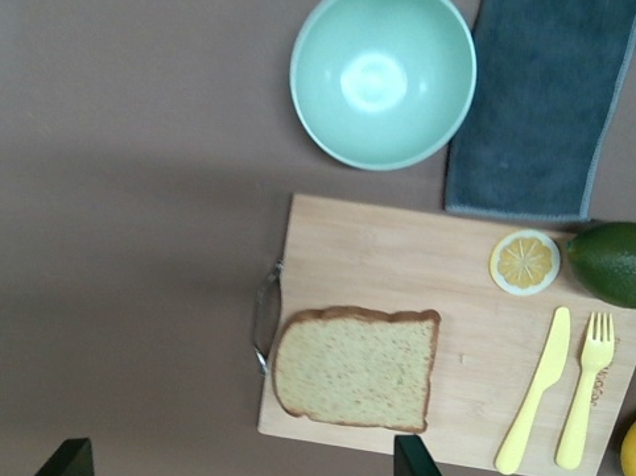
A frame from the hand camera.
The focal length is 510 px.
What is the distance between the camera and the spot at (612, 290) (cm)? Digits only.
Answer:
40.3
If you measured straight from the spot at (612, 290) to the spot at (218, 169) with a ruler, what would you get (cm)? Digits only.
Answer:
32.9
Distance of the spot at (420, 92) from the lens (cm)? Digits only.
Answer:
41.3
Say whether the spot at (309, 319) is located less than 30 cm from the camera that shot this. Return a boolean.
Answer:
false
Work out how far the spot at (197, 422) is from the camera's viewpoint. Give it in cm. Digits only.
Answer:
49.5
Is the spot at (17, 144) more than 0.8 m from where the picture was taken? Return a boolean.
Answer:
false
